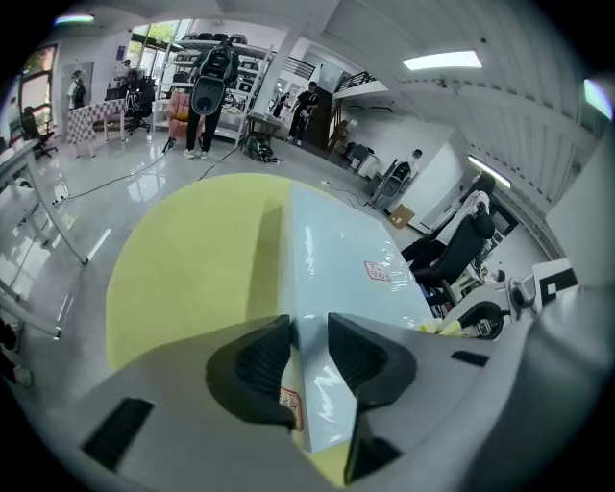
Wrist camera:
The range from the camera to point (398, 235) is 281.2 centimeters.
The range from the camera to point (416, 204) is 320.8 centimeters.
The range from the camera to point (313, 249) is 13.9 centimeters.
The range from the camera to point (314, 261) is 13.2 centimeters.
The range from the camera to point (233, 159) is 189.8 centimeters.
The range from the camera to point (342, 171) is 342.5 centimeters.
